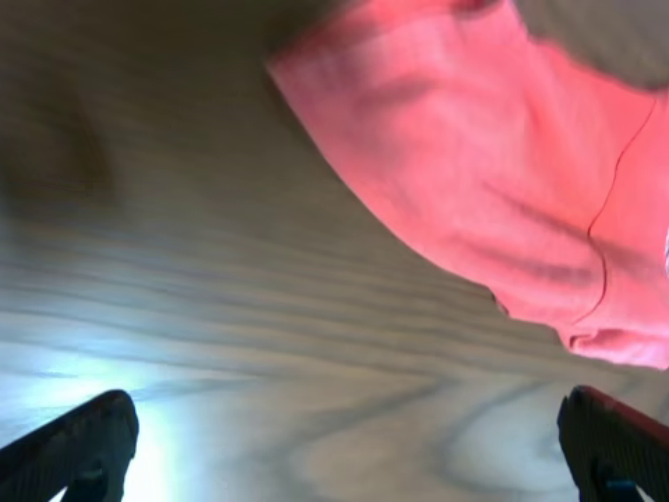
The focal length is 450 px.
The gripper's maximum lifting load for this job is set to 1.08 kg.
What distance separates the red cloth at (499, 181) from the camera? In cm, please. about 22.4 centimetres
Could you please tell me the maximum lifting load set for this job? 1.08 kg
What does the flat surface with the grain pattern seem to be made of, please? Wood, or a wood-look material
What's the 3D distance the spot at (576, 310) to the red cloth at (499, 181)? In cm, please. about 9.2 centimetres
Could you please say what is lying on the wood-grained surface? A pinkish-red cloth
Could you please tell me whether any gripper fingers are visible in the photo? Yes, they are.
